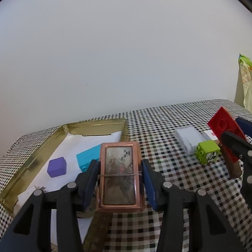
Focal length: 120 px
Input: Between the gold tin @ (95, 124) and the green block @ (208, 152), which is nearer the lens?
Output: That's the green block.
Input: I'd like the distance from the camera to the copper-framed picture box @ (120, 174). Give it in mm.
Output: 100 mm from the camera.
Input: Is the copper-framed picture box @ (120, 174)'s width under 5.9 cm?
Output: Yes
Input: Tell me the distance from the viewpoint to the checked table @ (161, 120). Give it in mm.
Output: 366 mm, roughly.
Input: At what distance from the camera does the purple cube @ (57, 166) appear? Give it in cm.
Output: Looks like 21.6 cm.
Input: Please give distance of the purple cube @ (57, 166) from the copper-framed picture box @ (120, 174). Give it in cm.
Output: Straight line: 17.8 cm.
